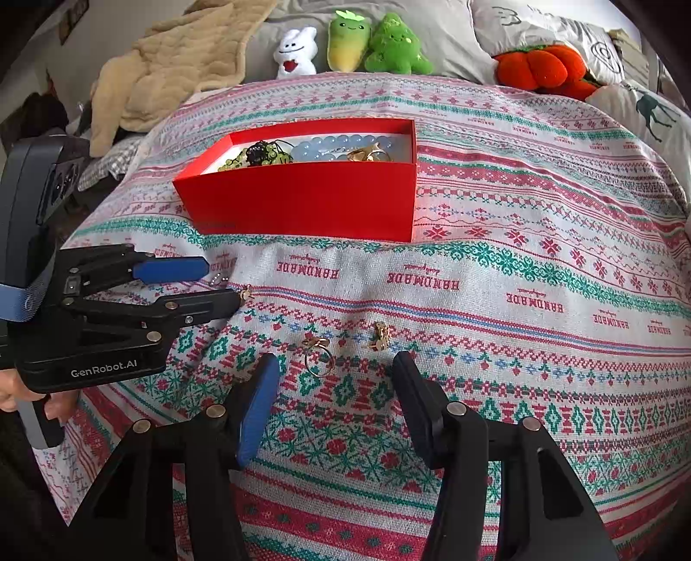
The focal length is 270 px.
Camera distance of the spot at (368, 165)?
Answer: ~5.3 in
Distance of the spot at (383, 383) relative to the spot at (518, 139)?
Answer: ~14.7 in
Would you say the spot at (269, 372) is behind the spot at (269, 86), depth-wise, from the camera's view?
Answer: no
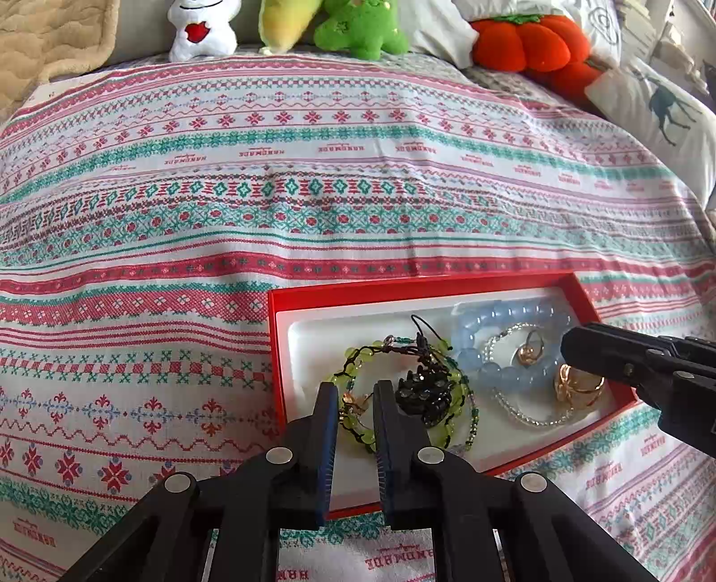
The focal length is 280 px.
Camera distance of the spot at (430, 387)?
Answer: ~5.2 in
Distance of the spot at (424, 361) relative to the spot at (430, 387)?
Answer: ~0.5 in
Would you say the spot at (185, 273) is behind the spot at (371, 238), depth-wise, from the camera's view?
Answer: no
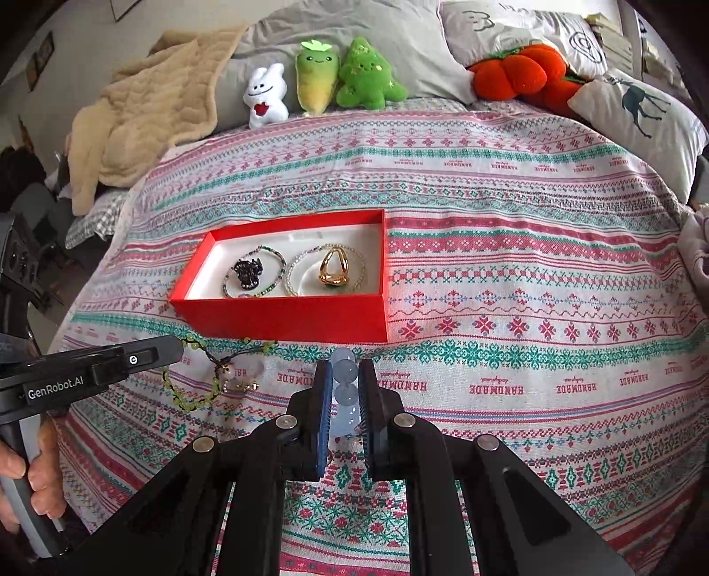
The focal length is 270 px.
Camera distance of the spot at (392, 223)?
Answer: ~10.9 in
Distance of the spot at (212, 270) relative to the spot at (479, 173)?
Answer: ~14.1 in
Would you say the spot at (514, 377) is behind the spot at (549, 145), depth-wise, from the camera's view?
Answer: no
